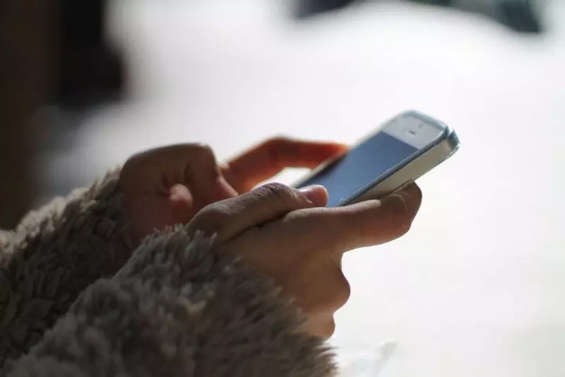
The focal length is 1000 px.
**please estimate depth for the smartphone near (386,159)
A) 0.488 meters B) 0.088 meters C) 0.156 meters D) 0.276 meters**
A)

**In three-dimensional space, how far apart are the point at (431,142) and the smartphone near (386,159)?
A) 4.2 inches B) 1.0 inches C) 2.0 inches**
B)

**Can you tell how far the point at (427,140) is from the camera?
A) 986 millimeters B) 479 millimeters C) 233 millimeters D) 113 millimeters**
B)

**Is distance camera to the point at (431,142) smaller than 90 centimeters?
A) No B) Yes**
B)

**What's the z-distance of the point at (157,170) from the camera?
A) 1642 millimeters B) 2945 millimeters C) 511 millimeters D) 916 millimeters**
C)

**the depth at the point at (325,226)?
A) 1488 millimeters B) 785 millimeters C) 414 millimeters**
C)

